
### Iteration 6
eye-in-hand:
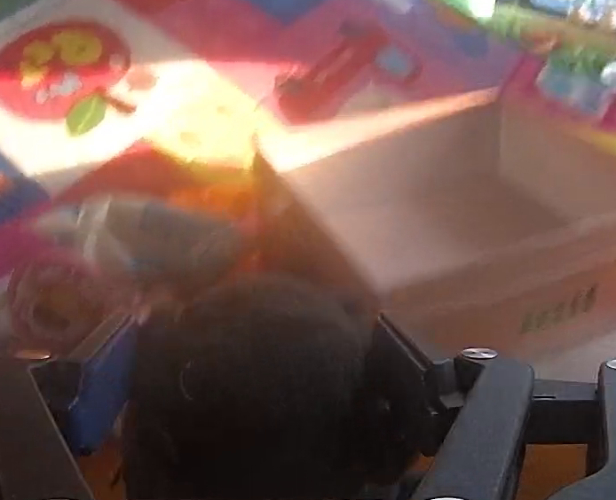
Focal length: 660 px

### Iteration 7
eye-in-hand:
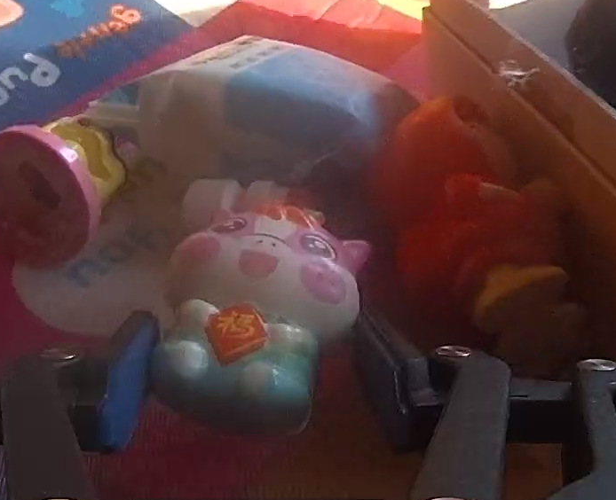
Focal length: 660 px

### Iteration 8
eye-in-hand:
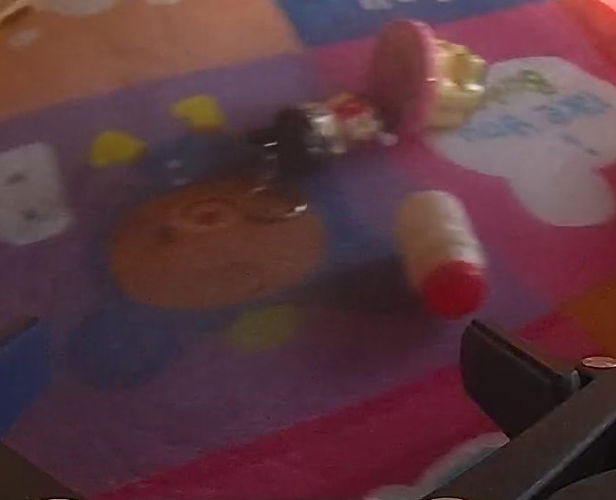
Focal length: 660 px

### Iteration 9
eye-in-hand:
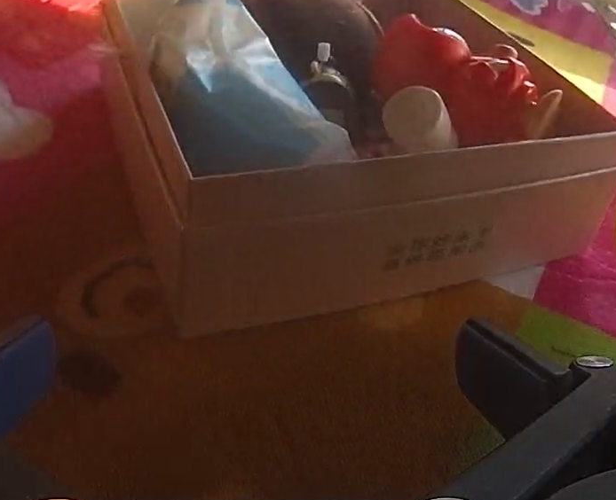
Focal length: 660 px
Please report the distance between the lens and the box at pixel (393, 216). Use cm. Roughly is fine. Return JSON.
{"result_cm": 23}
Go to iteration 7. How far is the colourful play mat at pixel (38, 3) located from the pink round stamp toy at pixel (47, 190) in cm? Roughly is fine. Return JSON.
{"result_cm": 17}
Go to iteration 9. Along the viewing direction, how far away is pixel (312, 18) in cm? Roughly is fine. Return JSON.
{"result_cm": 31}
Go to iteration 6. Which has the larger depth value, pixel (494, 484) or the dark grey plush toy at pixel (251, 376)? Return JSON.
{"result": "dark grey plush toy at pixel (251, 376)"}
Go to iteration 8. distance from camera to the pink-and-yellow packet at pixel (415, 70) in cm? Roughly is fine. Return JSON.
{"result_cm": 29}
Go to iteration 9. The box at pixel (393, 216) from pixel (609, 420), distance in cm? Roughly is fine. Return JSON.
{"result_cm": 15}
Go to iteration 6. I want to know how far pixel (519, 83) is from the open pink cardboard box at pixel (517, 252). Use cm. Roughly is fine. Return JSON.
{"result_cm": 43}
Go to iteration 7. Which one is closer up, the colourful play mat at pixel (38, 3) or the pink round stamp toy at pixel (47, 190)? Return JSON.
{"result": "pink round stamp toy"}
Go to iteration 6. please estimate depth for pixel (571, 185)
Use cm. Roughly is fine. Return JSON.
{"result_cm": 43}
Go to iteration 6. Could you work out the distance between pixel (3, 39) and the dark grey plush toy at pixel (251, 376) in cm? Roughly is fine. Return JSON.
{"result_cm": 55}
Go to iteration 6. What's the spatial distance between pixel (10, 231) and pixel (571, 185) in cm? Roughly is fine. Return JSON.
{"result_cm": 39}
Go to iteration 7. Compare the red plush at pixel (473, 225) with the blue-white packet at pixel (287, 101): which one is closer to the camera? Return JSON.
{"result": "red plush"}
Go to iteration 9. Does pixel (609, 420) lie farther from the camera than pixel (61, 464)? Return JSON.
{"result": false}
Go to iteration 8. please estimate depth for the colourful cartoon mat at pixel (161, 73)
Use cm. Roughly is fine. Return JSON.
{"result_cm": 31}
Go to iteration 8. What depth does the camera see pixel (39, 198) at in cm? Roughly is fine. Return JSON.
{"result_cm": 27}
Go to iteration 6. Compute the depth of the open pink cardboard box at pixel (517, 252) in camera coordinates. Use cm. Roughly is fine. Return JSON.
{"result_cm": 29}
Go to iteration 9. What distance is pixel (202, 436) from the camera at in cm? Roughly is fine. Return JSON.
{"result_cm": 20}
